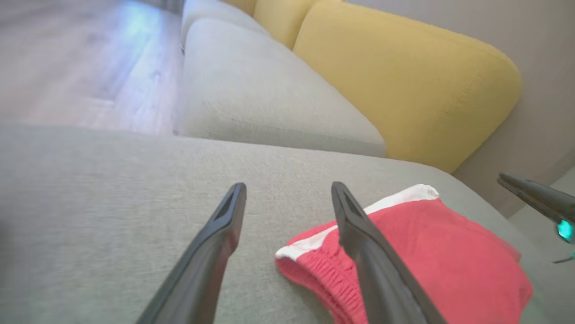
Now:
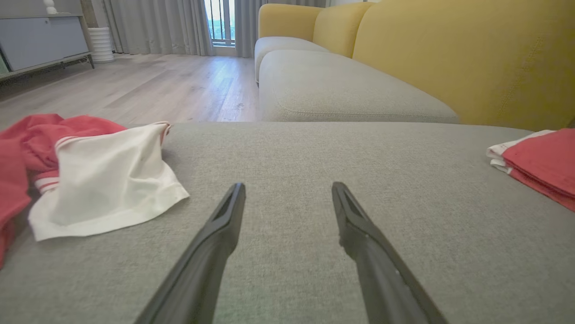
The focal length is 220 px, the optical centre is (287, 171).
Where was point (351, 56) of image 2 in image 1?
[292, 48]
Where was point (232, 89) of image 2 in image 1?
[149, 49]
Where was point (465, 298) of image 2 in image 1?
out of view
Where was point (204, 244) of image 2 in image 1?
on the gripper
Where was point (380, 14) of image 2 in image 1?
[327, 14]
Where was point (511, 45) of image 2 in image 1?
[440, 89]
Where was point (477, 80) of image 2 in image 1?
[405, 113]
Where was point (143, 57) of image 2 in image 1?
out of view
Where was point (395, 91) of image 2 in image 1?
[336, 108]
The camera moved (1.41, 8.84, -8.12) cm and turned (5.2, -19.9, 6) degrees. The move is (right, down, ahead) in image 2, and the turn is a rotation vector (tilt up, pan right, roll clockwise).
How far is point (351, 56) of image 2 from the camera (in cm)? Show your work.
Match in image 1: (292, 48)
Lens distortion: small
Without the rotation = (292, 48) rotated by (-5.2, 19.9, -6) degrees = (358, 63)
Disparity in x = 358 - 351 = 7 px, too small to triangulate
Estimated depth ≈ 151.2 cm
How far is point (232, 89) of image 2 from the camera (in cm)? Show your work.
Match in image 1: (149, 49)
Lens distortion: small
Without the rotation = (149, 49) rotated by (-5.2, 19.9, -6) degrees = (234, 97)
Disparity in y = 97 - 89 = 8 px, too small to triangulate
Estimated depth ≈ 186.3 cm
